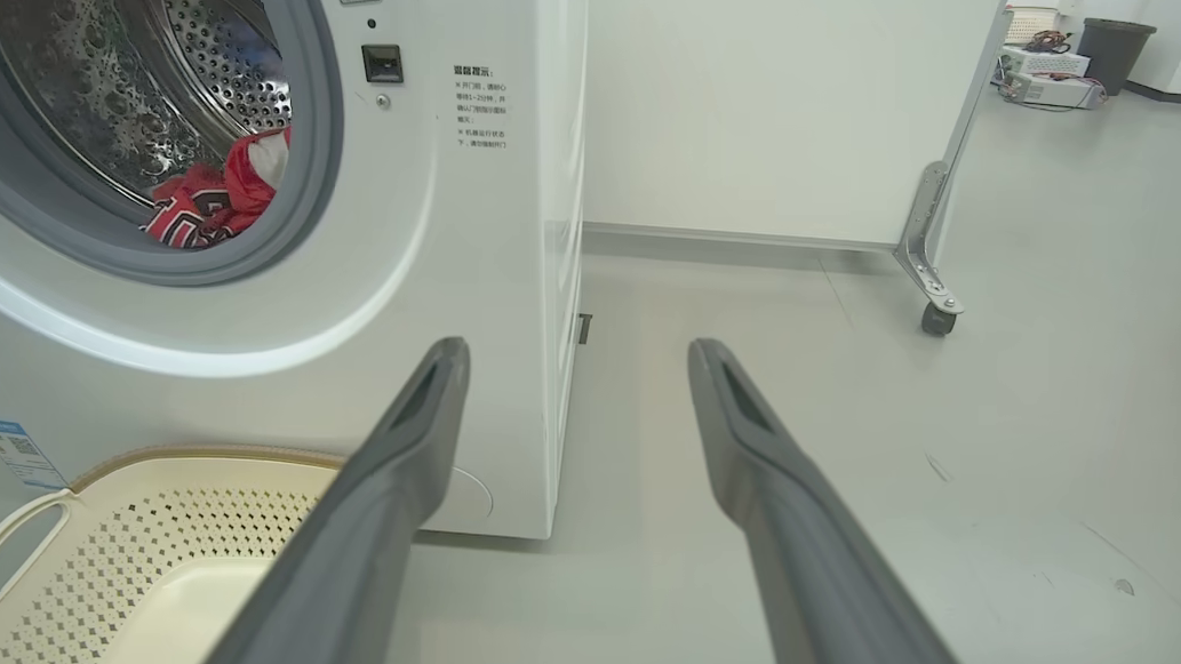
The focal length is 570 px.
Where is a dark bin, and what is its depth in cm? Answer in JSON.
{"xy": [1112, 39], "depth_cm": 205.1}
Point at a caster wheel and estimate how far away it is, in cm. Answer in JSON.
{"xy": [940, 319], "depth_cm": 83.9}
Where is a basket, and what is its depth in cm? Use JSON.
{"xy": [92, 637], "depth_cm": 43.6}
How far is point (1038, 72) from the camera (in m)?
2.095
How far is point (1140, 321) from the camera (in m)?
0.890
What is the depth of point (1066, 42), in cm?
219.9
